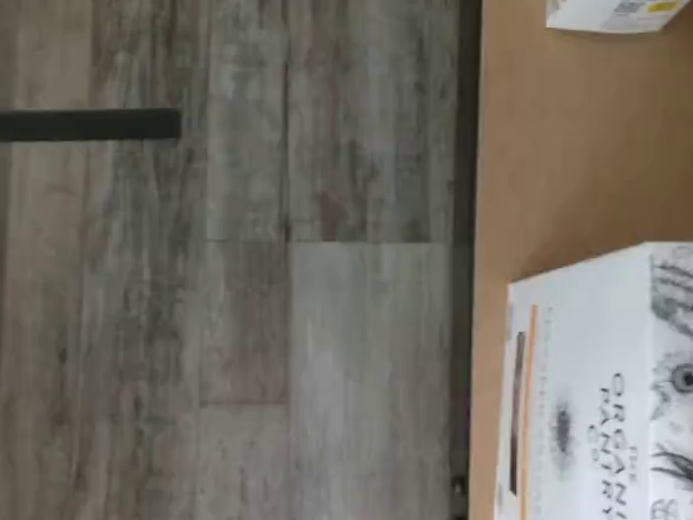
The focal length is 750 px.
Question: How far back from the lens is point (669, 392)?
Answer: 7.6 inches.

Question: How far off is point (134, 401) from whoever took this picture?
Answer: 17.5 inches.

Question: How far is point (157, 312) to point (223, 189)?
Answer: 3.3 inches.

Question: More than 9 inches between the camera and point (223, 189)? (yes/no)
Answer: Yes.

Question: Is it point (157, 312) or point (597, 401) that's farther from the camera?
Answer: Point (157, 312).

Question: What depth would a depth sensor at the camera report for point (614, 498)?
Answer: 8.4 inches.

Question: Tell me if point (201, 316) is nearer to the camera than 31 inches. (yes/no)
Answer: Yes.

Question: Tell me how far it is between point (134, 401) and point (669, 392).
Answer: 13.0 inches.

